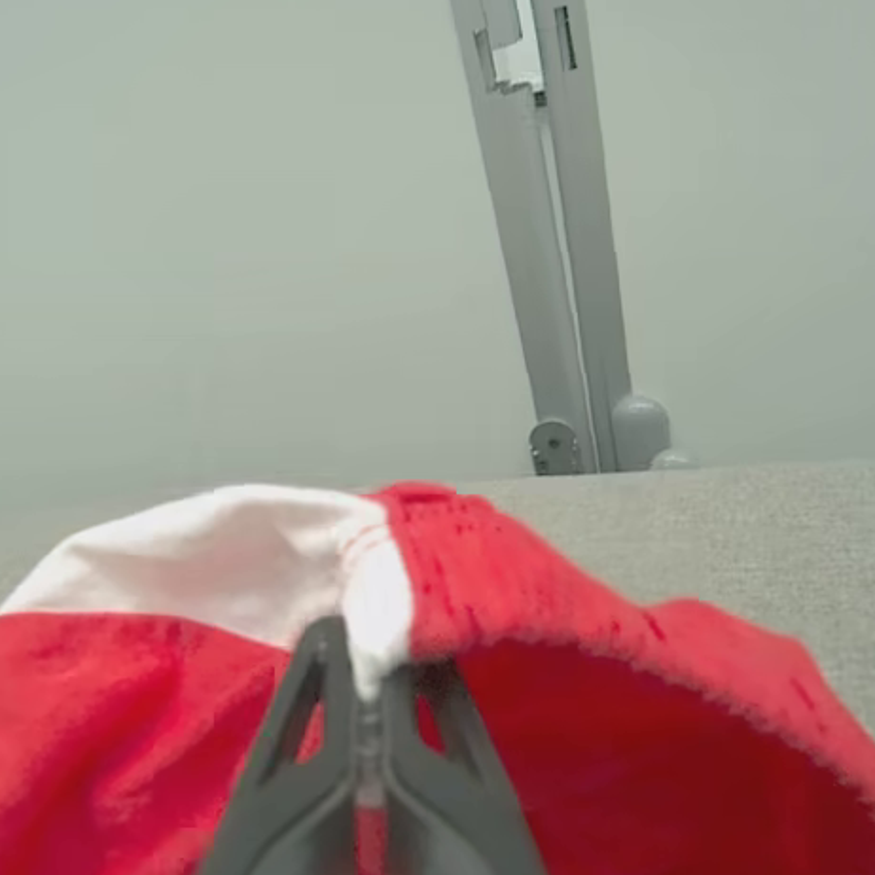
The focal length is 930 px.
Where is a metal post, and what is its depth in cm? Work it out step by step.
Pixel: (529, 178)
Endpoints: (490, 188), (605, 165)
Size in pixels = √((605 - 490)² + (188 - 165)²) = 117 px
True size ≈ 7.3 cm
Depth = focal length · true size / size in pixels = 930 · 7.3 / 117 = 58.0 cm
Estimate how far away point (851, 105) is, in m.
0.521
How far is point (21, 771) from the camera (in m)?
0.143
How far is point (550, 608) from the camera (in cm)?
9.9
